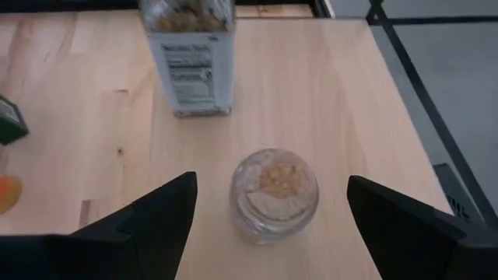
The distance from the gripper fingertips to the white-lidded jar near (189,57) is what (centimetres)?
about 7.5 centimetres

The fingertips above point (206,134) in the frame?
no

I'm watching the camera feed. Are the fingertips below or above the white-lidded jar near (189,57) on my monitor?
below

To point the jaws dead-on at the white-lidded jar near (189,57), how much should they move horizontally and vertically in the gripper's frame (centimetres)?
left by 4.1 centimetres; up by 5.1 centimetres

